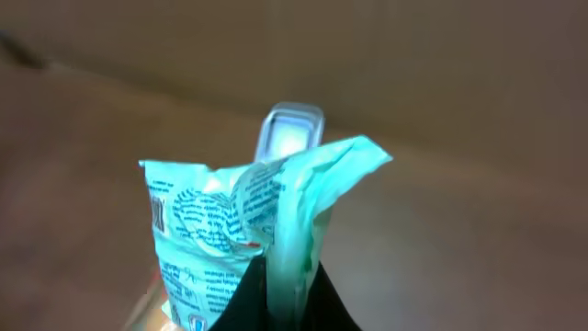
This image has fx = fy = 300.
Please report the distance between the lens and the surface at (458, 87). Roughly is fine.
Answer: Approx. 44 cm.
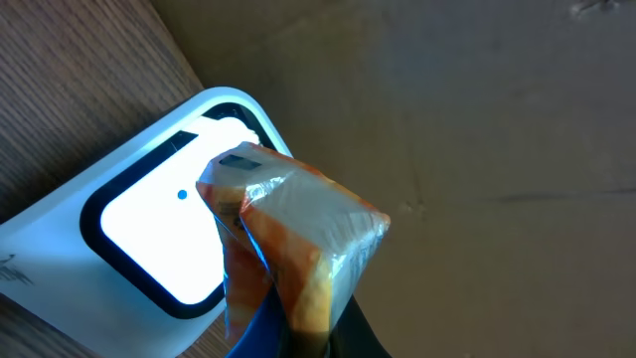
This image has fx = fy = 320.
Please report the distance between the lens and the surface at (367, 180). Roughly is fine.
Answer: Approx. 25 cm.
